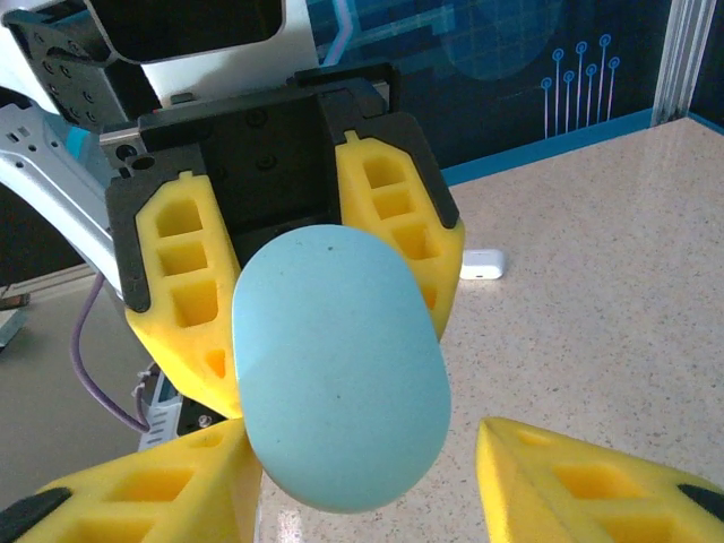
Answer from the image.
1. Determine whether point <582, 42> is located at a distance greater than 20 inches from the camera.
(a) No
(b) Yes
b
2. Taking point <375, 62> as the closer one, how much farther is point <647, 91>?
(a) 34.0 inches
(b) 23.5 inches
b
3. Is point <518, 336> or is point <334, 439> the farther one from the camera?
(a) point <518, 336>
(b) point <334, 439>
a
